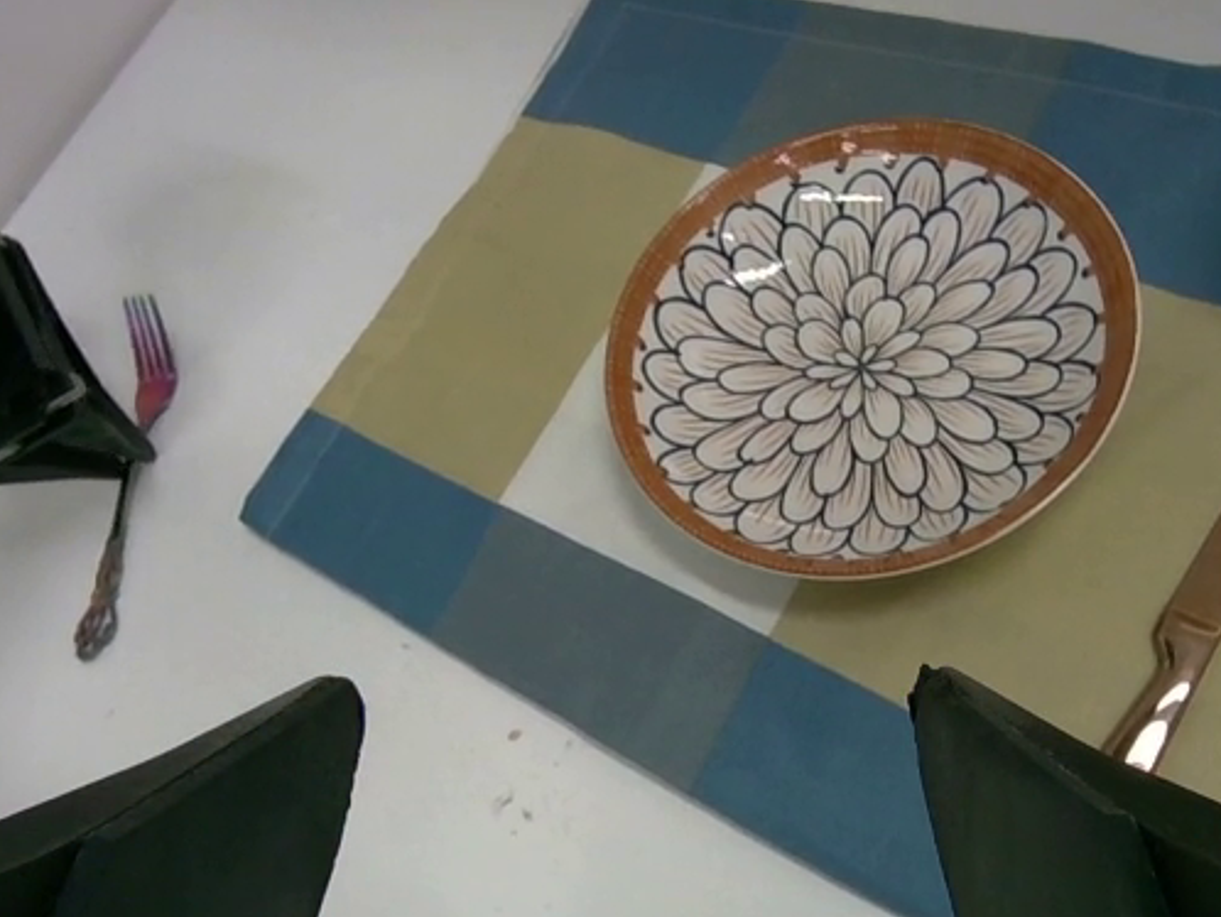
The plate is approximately 0.201 m in width.
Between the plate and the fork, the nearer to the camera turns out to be the plate.
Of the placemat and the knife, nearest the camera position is the knife.
